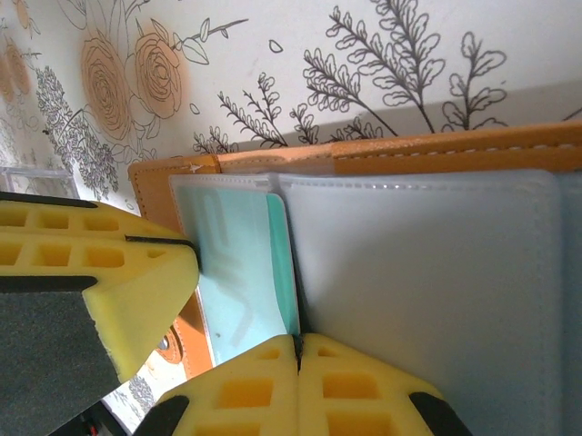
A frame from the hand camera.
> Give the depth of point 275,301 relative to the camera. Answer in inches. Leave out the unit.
4
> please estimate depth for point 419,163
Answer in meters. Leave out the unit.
0.06
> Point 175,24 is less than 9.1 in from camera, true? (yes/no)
Yes.
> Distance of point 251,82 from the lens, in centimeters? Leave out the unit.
9
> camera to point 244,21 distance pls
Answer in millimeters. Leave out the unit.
84
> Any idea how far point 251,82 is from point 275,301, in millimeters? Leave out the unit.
58
